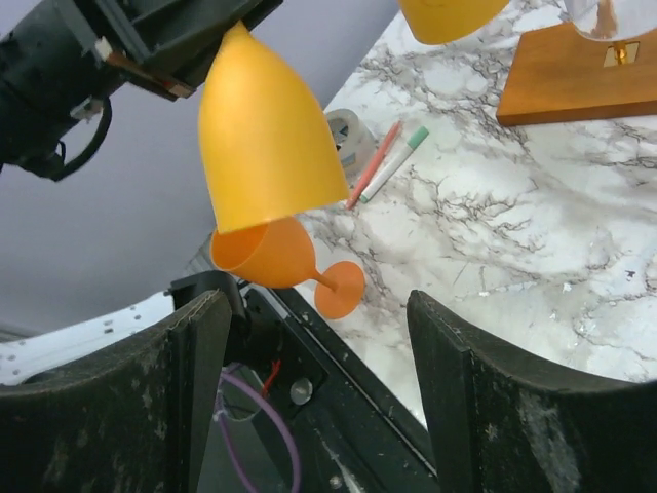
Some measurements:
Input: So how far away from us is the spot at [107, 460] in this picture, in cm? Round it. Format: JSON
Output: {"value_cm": 7}
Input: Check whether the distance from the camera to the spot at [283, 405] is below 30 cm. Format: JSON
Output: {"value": false}
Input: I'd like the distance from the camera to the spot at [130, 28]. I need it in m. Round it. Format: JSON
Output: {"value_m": 0.21}
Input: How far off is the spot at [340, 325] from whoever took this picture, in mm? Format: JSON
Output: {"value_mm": 473}
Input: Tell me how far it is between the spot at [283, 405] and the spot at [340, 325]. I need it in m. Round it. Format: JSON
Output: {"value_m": 0.11}
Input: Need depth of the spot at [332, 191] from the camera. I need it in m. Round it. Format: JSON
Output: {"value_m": 0.22}
